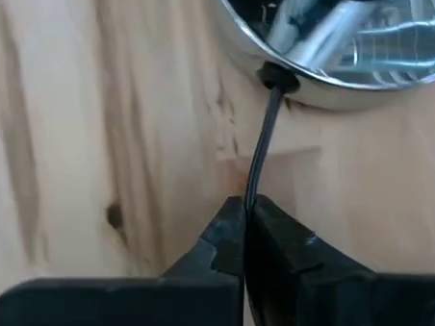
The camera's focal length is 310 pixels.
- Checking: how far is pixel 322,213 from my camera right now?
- Estimated at 10.6 cm.
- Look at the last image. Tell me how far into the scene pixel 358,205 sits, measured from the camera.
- The depth is 10.7 cm.
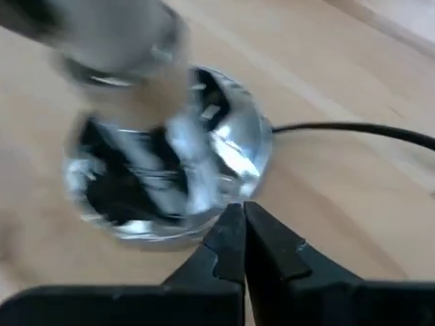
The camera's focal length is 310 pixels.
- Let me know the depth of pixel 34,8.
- 6.7 cm or so.
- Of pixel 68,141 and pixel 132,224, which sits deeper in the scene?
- Pixel 68,141 is farther.
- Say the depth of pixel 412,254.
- Its depth is about 12.8 cm.
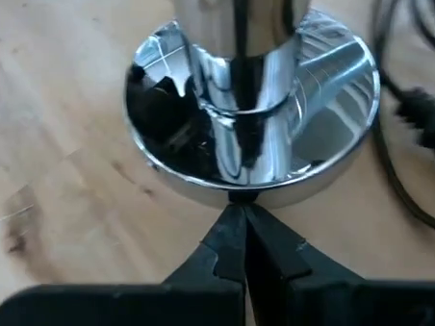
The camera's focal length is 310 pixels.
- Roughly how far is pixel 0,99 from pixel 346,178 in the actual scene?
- My estimate is 16.4 cm.
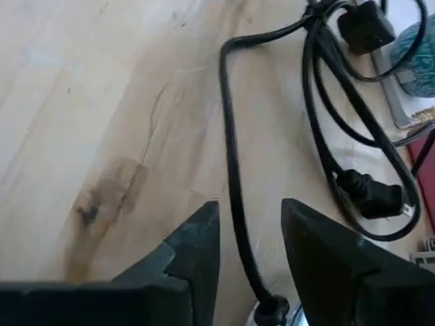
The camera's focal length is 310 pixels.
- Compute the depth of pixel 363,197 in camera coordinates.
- The camera is 17.1 cm from pixel 363,197.
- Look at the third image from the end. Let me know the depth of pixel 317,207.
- Maybe 14.3 cm.
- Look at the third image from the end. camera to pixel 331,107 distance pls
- Around 16.8 cm.
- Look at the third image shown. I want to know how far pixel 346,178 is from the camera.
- 11.3 cm, roughly.
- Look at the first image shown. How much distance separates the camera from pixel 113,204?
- Somewhere near 10.3 cm.
